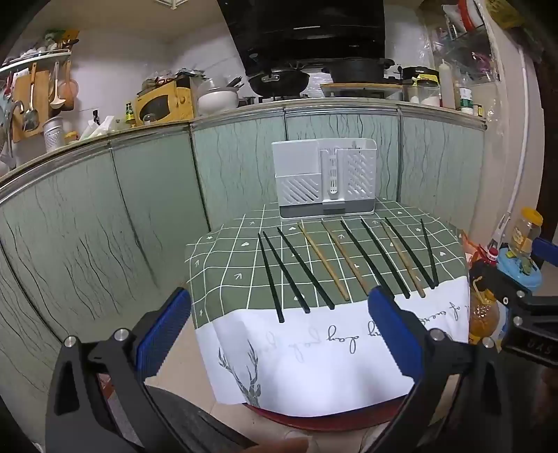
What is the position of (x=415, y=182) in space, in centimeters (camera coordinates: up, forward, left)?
(19.4, 71.8, -54.8)

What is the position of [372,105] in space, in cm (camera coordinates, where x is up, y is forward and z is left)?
(46.6, 64.5, -35.0)

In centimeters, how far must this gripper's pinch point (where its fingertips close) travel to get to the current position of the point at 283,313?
15.7

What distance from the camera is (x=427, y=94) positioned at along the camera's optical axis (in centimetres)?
59.1

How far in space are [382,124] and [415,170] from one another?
8.82 inches

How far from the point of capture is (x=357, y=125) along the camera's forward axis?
2.296ft

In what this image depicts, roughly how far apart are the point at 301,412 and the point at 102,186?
71.9 cm

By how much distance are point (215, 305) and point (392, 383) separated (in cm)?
26.9

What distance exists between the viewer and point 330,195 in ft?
1.60

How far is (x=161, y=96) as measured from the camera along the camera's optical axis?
946 mm

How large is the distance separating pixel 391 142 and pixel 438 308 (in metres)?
0.68

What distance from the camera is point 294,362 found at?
20.5 cm

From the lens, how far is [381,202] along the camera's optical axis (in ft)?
1.89

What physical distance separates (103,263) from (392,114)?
1114 mm

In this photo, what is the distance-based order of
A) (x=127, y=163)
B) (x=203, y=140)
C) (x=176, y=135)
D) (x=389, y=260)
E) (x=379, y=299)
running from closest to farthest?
(x=379, y=299) → (x=389, y=260) → (x=127, y=163) → (x=176, y=135) → (x=203, y=140)

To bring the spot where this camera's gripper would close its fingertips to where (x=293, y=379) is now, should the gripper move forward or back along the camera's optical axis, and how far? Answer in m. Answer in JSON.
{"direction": "forward", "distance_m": 0.059}

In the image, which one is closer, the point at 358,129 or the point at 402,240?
the point at 402,240

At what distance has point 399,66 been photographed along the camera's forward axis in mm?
881

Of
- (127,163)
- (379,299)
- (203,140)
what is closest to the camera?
(379,299)

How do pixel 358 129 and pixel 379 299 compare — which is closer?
pixel 379 299

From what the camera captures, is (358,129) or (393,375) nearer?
(393,375)

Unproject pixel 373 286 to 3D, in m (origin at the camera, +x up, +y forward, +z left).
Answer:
(-0.084, 0.293, -0.142)

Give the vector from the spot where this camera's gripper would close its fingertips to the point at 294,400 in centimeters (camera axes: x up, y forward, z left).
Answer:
(-14.5, 4.4, -1.7)

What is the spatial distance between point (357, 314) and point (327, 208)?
0.29 m

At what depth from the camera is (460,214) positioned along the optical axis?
0.71 m

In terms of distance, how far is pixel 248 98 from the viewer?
43.33 inches

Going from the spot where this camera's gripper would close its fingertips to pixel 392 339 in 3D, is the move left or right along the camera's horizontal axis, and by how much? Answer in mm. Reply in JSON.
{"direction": "right", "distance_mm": 51}
